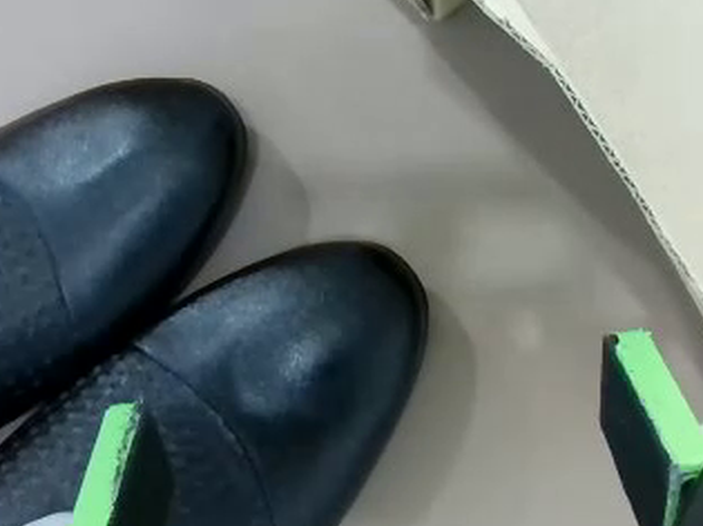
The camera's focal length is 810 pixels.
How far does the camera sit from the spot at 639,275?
~241 millimetres
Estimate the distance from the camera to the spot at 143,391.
~215 millimetres
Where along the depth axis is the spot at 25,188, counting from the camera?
~220 millimetres
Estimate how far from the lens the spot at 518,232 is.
~245 millimetres
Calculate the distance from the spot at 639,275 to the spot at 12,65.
~223 millimetres
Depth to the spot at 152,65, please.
~257 millimetres
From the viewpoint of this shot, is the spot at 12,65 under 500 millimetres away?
yes
